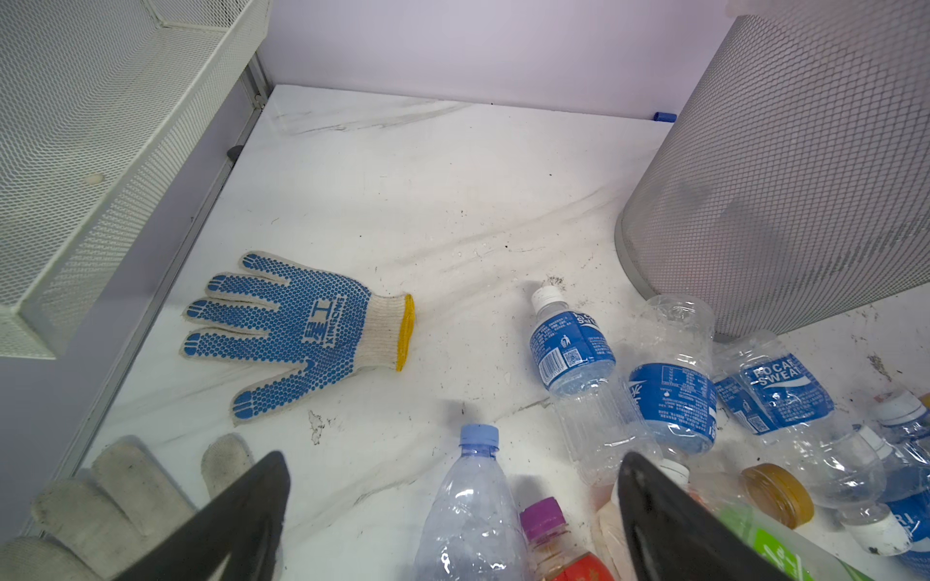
Input: The white glove at [100, 493] stays put; if you carried the blue-dotted glove at [302, 327] there, would you move it right or left across the image? Format: JSON
Output: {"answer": "left"}
Input: Moving forward 5 cm, would the gripper's fingertips go farther than the white glove at [100, 493]? Format: JSON
Output: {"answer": false}
Input: Which way does the white glove at [100, 493] have to go in the picture to reach the blue-dotted glove at [302, 327]? Up or down? Format: JSON
Output: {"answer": "up"}
